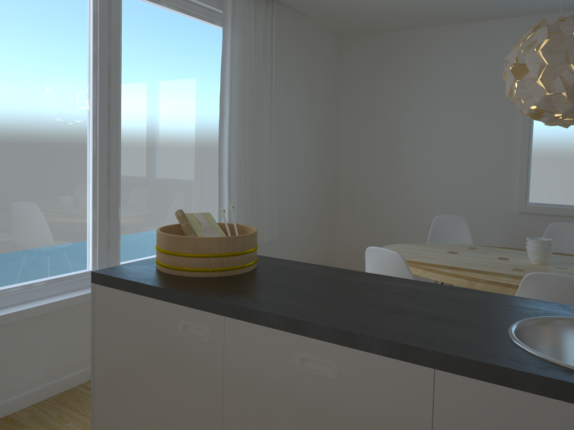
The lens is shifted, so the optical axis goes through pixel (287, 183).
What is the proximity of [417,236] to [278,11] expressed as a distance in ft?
8.69

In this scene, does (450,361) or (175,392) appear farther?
(175,392)

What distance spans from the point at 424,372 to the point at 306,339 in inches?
12.0

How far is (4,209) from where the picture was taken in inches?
102

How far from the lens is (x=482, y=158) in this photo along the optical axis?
4807mm

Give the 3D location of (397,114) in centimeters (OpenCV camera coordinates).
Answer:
(117, -73, 524)

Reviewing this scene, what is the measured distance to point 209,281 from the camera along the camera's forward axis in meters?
1.64

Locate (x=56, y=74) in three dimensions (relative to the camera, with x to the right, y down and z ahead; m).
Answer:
(-1.29, -0.62, 2.78)

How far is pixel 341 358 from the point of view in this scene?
4.02 feet

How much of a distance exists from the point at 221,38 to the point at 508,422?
11.5 feet

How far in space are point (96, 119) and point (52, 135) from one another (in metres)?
0.30

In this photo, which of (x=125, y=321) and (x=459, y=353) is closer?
(x=459, y=353)

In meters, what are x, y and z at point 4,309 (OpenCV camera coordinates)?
(-1.45, 0.65, 2.54)

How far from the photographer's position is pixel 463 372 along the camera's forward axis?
1.07 m

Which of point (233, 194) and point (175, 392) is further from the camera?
point (233, 194)

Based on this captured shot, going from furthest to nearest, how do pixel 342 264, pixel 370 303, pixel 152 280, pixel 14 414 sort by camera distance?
pixel 342 264 → pixel 14 414 → pixel 152 280 → pixel 370 303

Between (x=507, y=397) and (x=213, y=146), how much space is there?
3186 mm

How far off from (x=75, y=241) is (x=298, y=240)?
8.04 ft

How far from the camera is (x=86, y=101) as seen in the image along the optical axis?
9.69 ft

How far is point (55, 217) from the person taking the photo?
9.28ft

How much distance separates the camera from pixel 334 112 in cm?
549

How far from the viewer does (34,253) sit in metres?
2.73

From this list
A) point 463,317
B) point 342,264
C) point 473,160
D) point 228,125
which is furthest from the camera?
point 342,264
